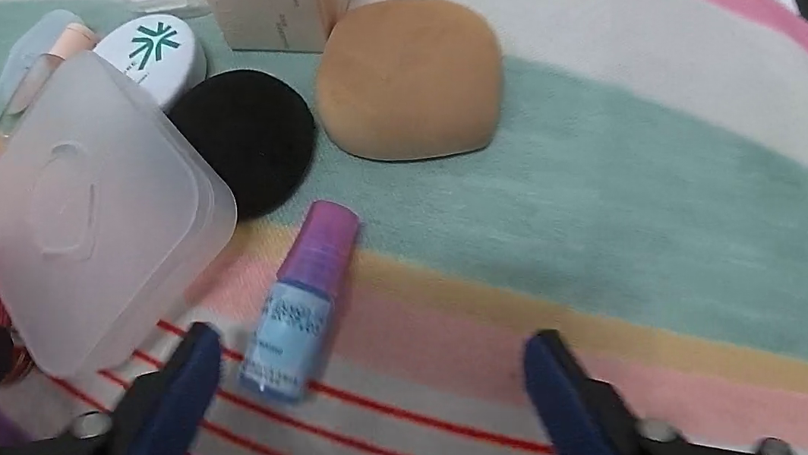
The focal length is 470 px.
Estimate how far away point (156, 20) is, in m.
0.162
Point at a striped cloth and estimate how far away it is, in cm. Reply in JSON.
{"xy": [594, 200], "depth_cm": 13.8}
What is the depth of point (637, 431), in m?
0.069
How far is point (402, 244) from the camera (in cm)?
13.9
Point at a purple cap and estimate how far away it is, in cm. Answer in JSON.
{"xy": [320, 243], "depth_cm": 12.7}
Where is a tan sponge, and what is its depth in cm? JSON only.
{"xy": [408, 79], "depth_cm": 14.3}
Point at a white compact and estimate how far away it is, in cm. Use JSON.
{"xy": [150, 56], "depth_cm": 15.5}
